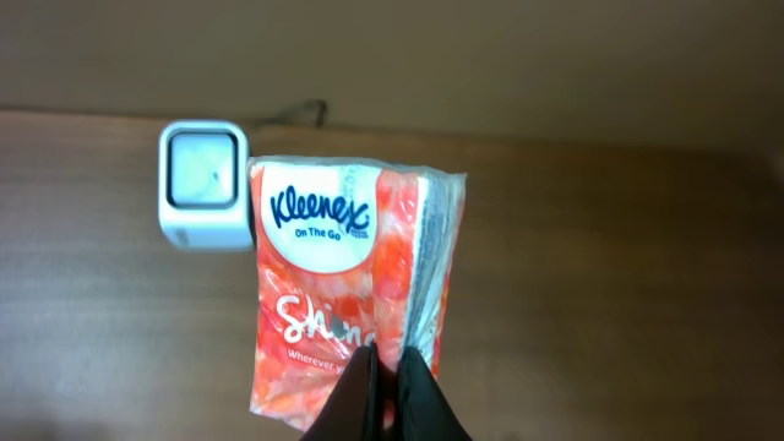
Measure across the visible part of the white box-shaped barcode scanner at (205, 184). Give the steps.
True size ≈ 14.0 cm
Edge pixels: (205, 120), (205, 249)
Size in pixels = 249 − 120 = 129 px
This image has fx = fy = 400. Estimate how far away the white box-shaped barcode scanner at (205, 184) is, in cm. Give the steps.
Depth = focal length × true size / size in pixels = 400 × 14.0 / 129 = 43.4 cm
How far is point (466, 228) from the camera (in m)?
0.51
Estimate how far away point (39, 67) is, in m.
0.43
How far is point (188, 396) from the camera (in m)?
0.40
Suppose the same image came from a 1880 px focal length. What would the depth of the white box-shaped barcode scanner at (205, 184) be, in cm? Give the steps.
Depth = focal length × true size / size in pixels = 1880 × 14.0 / 129 = 204.0 cm
